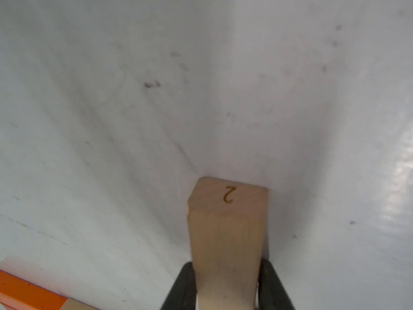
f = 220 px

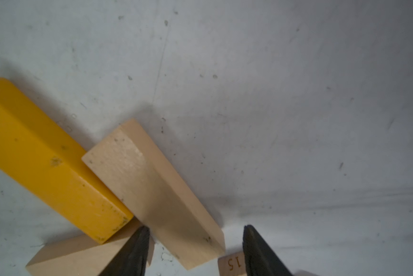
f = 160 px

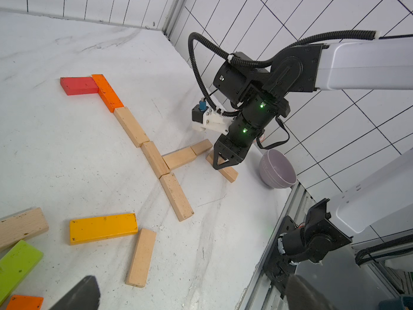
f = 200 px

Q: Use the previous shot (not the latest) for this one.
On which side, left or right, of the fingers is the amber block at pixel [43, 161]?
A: Left, no doubt.
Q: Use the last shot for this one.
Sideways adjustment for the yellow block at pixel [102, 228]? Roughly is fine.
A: Maybe 12 centimetres to the left.
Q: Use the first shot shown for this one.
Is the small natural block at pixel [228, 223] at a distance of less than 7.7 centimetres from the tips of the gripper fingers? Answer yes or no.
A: Yes.
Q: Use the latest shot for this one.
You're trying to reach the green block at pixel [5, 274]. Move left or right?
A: Left!
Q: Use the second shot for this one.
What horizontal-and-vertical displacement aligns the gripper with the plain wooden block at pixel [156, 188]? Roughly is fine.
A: Translate 2 centimetres to the left and 3 centimetres up.
